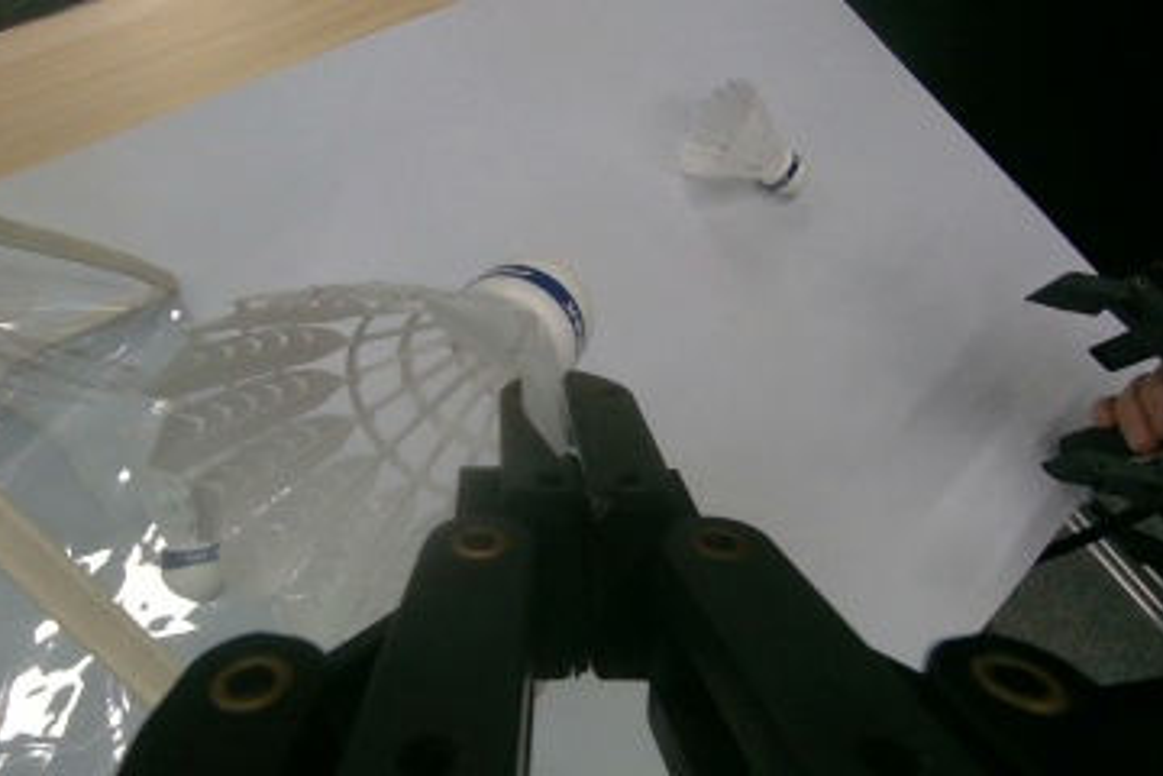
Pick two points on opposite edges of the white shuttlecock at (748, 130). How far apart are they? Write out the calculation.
Physical size: about 5.0 cm
Endpoints: (739, 175), (756, 93)
Size in the image = sqrt((756 - 739)^2 + (175 - 93)^2) = 84 px
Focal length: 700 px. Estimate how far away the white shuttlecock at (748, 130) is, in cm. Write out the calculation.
Distance = focal length * physical size / size in the image = 700 * 5.0 / 84 = 41.7 cm
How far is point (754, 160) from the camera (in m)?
0.437
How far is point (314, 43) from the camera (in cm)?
42.7
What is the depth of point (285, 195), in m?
0.384
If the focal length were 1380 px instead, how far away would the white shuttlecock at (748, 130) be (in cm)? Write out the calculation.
Distance = focal length * physical size / size in the image = 1380 * 5.0 / 84 = 82.1 cm
